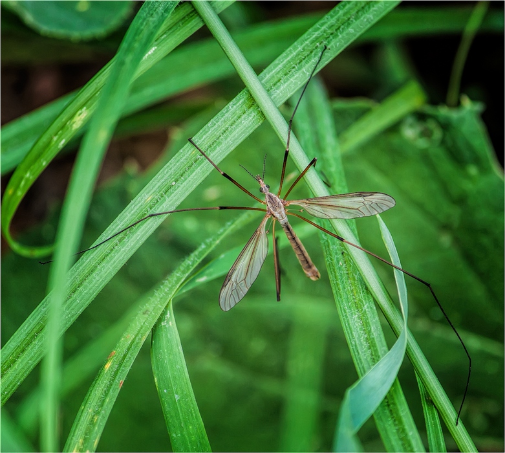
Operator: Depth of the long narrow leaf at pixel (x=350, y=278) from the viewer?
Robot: 3.5 in
